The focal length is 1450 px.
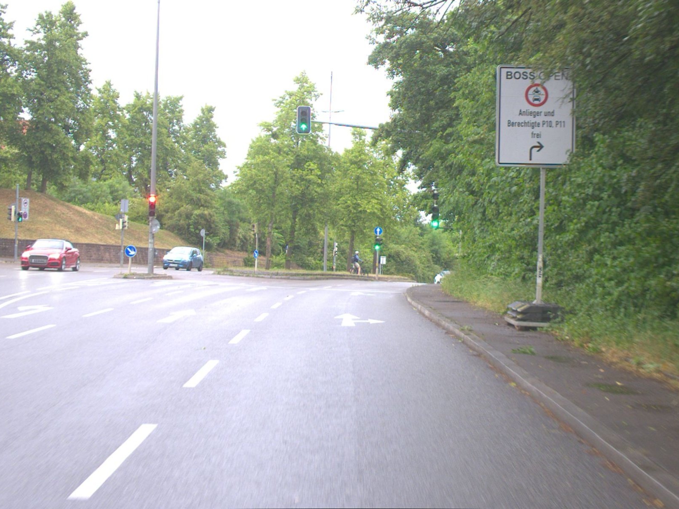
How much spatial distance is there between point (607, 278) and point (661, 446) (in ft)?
42.5

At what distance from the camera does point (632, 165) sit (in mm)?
19951

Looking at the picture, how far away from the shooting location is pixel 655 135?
1952 centimetres

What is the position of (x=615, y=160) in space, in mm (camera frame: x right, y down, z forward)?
(3872, -1304, 20327)

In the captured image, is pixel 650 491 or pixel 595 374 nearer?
pixel 650 491

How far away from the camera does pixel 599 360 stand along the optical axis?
658 inches

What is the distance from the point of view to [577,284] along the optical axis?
2418cm

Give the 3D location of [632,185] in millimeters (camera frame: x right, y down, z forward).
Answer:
(3939, -922, 19482)

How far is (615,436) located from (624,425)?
431mm

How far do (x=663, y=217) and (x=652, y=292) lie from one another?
99.1 inches

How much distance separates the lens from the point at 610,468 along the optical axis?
370 inches

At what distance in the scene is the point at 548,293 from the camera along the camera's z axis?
24504mm

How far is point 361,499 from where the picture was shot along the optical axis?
825 centimetres

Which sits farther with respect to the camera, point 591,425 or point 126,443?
point 591,425

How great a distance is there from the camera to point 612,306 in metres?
18.4

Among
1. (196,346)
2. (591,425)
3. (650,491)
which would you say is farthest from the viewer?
(196,346)

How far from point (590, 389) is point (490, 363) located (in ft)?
12.2

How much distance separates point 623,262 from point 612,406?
25.2 feet

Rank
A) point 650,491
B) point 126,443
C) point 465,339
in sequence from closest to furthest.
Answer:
point 650,491
point 126,443
point 465,339

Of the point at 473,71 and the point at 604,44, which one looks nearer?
the point at 604,44

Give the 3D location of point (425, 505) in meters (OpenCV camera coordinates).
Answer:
(0.47, 1.37, 7.97)

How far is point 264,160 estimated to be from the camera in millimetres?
78044

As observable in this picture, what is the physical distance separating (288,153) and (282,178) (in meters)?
1.39
